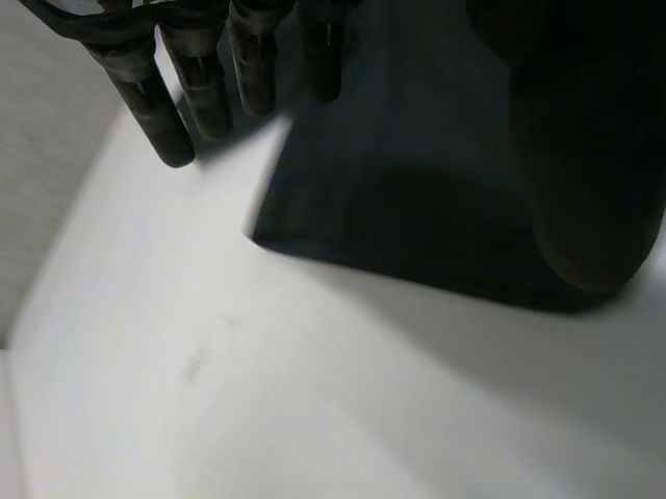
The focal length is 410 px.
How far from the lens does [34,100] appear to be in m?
0.644

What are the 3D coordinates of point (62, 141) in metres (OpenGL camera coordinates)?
(-0.458, 0.188, -0.683)

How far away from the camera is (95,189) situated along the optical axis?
2.236ft

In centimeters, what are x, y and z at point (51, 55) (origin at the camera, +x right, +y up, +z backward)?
(-44.7, 31.3, -64.1)

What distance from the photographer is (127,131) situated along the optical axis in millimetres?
684

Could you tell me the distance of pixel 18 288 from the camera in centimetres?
70.3

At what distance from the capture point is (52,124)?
2.189 feet

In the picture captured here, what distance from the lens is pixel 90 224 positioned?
2.129 feet

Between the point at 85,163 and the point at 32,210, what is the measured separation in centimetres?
11.6

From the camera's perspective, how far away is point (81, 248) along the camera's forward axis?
63.6 cm

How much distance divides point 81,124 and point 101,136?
3.5 centimetres

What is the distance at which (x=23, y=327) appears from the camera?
680 millimetres

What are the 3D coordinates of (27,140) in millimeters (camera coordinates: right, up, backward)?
(-494, 181, -653)

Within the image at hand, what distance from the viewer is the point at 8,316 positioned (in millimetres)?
705
